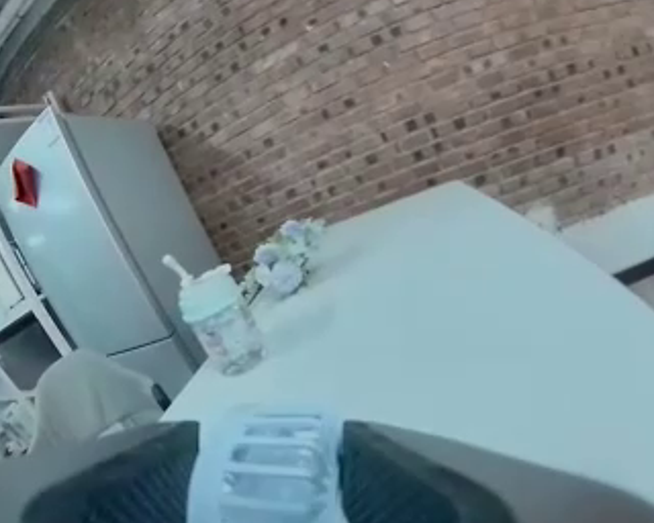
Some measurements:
Camera-to-point (115,248) range? [mm] Number only.
810

The brick wall at (477,7) — depth? [mm] Number only.
971

I'd like to know how much farther point (266,76) is than point (448,244) from where the camera is. [mm] Number only.
542

